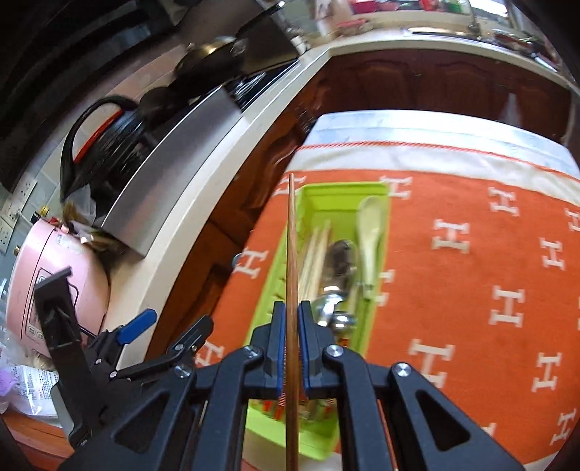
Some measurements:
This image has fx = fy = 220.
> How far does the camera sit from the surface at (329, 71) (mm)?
632 mm
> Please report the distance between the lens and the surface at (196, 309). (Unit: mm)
356 mm
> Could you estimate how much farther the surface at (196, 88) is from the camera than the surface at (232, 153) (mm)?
153 mm
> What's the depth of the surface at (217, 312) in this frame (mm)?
303 mm
